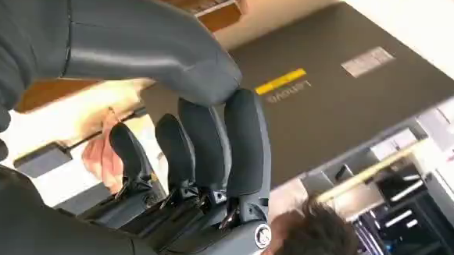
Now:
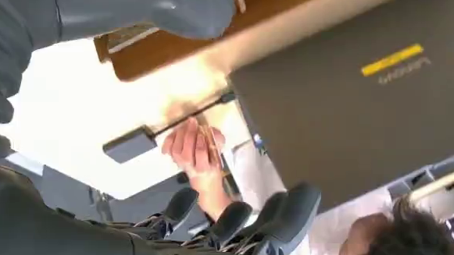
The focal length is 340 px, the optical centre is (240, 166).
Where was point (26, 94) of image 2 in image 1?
out of view
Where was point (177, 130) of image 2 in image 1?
[93, 142]
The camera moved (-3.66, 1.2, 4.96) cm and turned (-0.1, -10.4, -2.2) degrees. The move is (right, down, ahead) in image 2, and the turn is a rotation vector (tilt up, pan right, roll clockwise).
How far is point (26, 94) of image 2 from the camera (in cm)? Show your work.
Same point in image 1: out of view, so can't triangulate
Depth ≈ 37.3 cm
